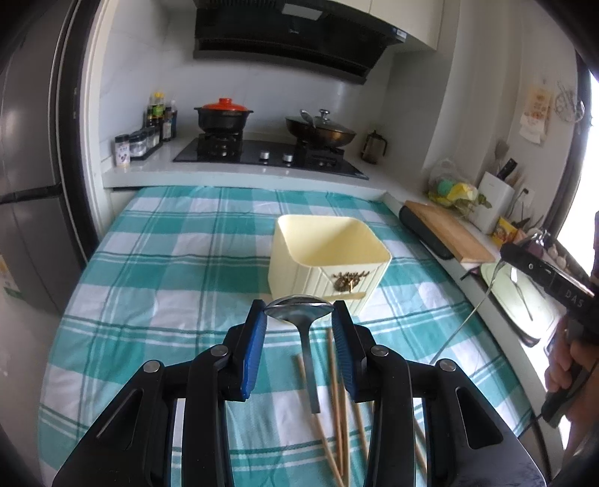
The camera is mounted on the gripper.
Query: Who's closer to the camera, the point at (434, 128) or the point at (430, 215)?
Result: the point at (430, 215)
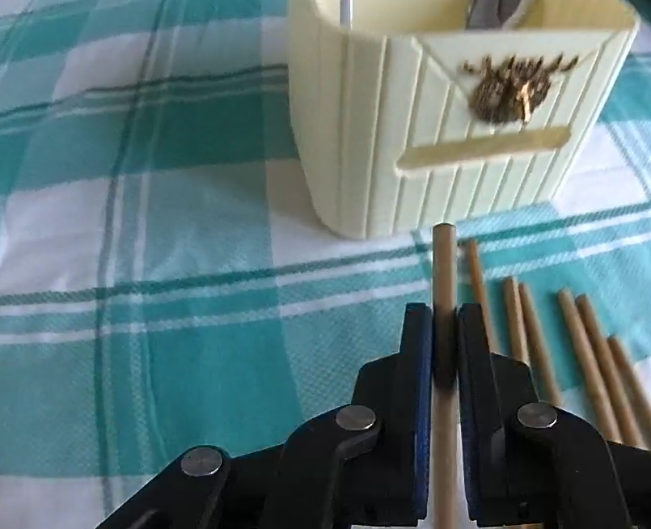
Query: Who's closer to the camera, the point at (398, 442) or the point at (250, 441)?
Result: the point at (398, 442)
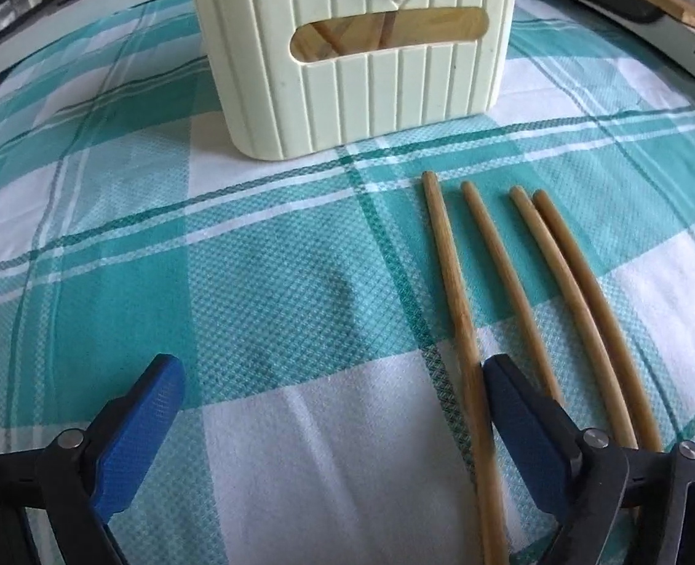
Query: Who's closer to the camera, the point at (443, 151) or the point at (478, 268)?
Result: the point at (478, 268)
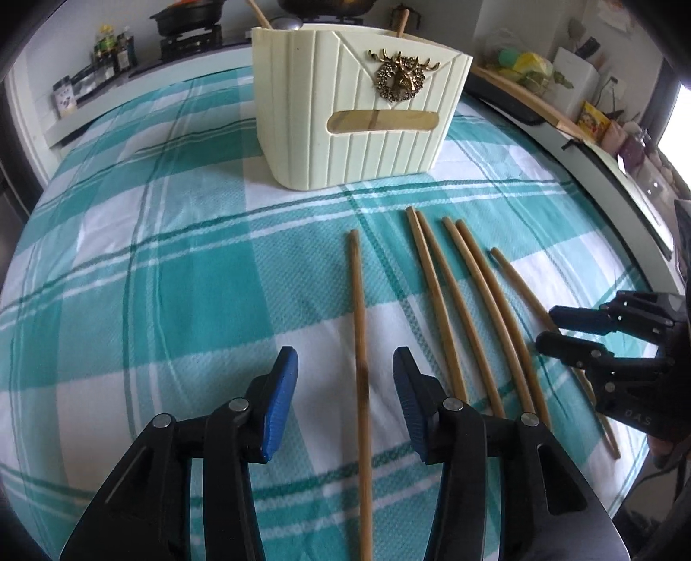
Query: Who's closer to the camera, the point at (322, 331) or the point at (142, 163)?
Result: the point at (322, 331)
